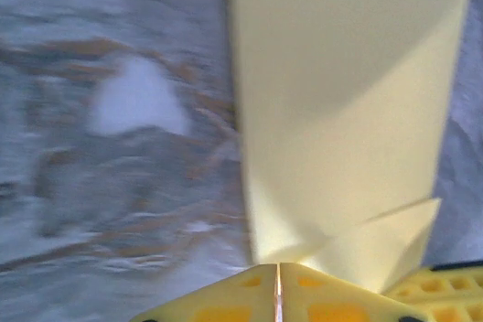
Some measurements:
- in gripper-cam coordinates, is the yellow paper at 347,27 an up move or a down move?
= up
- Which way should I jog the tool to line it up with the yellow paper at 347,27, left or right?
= right
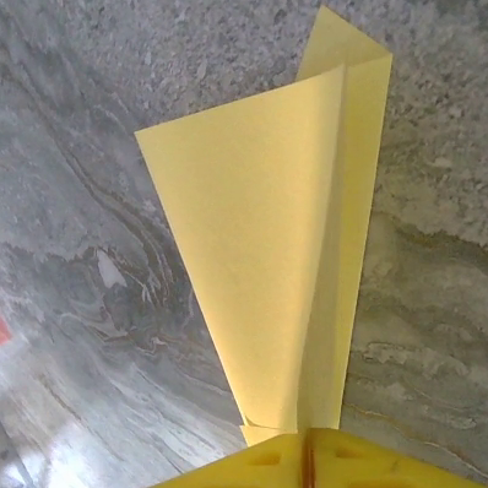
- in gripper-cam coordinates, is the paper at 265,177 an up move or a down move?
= up
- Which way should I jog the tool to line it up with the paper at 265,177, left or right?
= left
